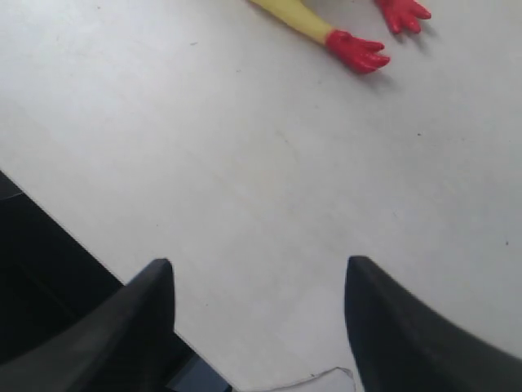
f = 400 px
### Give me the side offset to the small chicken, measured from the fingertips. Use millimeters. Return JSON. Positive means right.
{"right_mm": 74}

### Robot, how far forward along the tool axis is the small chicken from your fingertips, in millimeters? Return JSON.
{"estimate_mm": 198}

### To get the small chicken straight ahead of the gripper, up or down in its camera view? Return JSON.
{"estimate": "up"}

